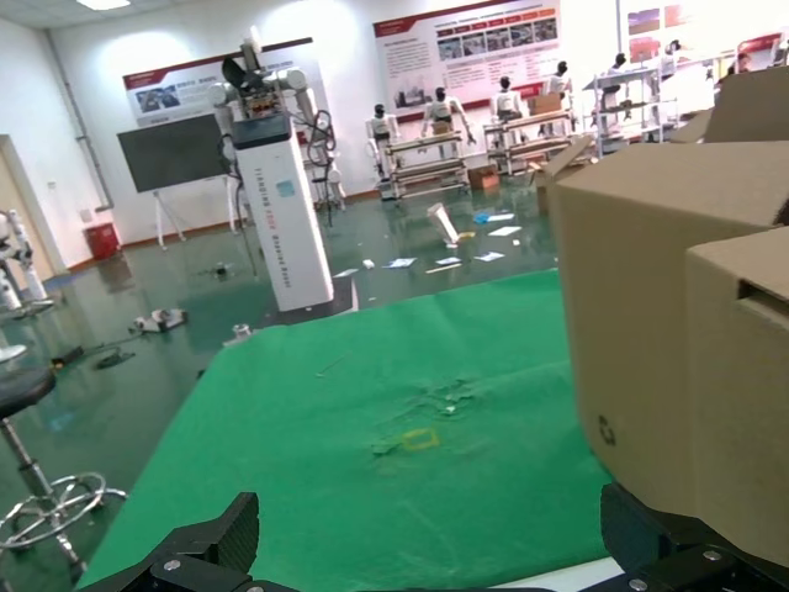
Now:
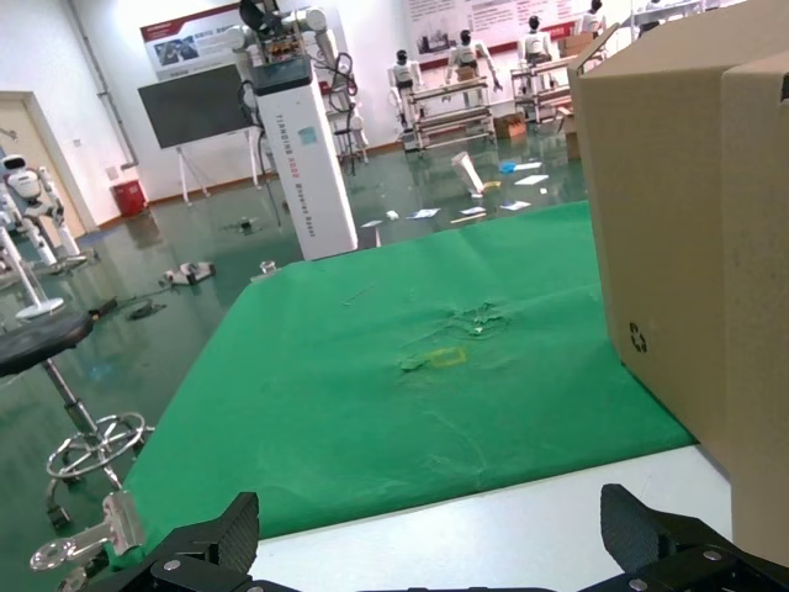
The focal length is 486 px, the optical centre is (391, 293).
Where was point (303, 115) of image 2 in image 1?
[282, 168]
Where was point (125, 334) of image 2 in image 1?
[89, 384]
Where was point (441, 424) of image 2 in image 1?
[414, 518]
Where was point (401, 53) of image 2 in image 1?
[378, 107]
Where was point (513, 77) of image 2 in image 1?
[486, 132]
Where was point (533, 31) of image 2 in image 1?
[504, 90]
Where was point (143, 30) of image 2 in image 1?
[126, 78]
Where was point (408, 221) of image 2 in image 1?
[384, 270]
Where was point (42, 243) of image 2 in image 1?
[7, 286]
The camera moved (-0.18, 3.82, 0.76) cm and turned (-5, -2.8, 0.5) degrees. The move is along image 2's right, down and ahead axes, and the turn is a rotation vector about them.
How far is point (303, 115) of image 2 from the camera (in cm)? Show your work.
In image 1: (282, 168)
Lens distortion: small
With the camera's turn undone = (282, 168) rotated by (5, 2.8, -0.5) degrees = (303, 124)
Parallax in y = 124 - 115 = 9 px, too small to triangulate
Depth by eye ~ 201.6 cm
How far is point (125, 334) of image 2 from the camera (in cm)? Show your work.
In image 1: (89, 384)
Lens distortion: small
With the camera's turn undone = (89, 384) rotated by (5, 2.8, -0.5) degrees = (125, 341)
Parallax in y = 341 - 334 = 7 px, too small to triangulate
Depth by eye ~ 241.1 cm
